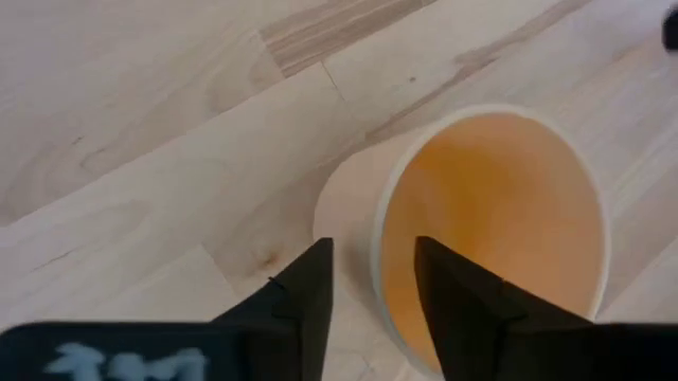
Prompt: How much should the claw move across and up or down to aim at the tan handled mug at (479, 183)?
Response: right 1.9 in; up 0.3 in

